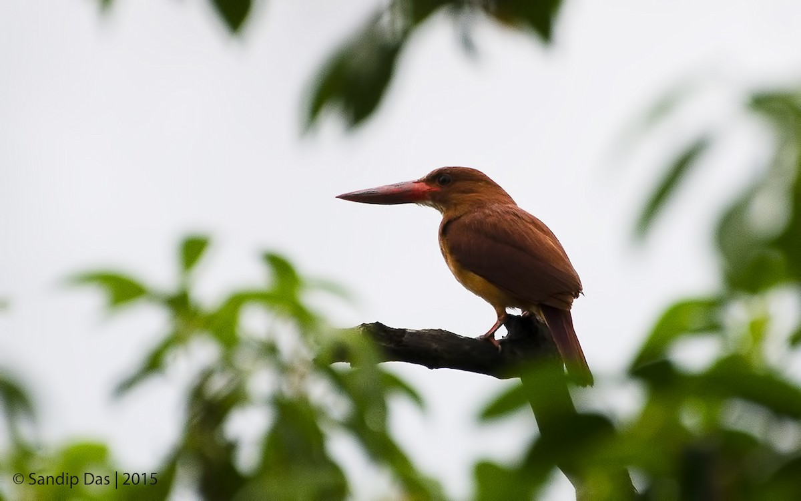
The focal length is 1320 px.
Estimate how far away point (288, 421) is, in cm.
47.1
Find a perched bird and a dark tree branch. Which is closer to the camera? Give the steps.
Perched bird: pixel (496, 251), depth ~ 85.6 cm
Dark tree branch: pixel (464, 349), depth ~ 70.0 cm
Compare the depths: 70.0 < 85.6
Closer to the camera: dark tree branch
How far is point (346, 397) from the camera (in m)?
0.478
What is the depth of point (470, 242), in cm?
87.7
